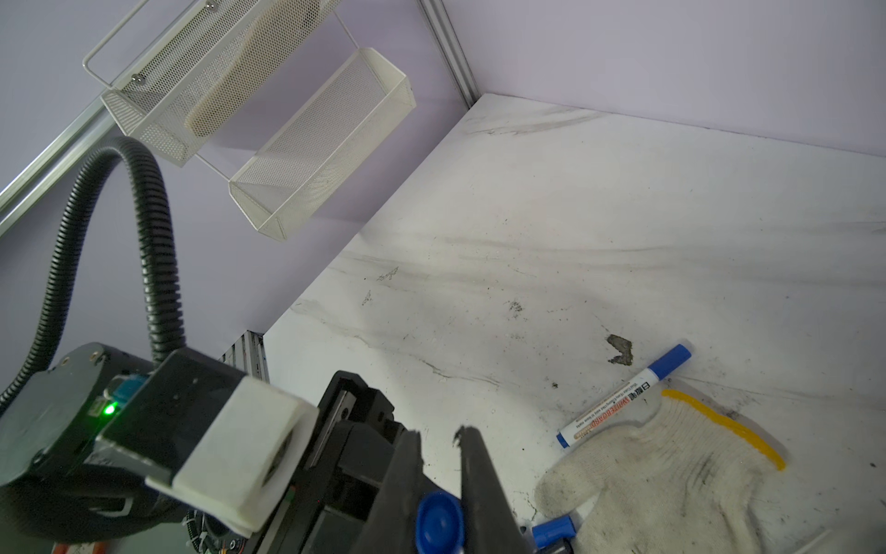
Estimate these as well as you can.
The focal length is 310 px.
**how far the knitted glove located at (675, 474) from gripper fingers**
Around 25.7 centimeters

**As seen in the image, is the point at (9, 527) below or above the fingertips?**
Below

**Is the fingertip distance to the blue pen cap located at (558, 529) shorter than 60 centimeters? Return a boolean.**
True

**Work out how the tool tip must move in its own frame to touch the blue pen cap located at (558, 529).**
Right by 10.3 centimeters, down by 21.2 centimeters and forward by 7.7 centimeters

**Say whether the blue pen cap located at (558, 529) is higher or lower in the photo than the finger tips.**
Lower

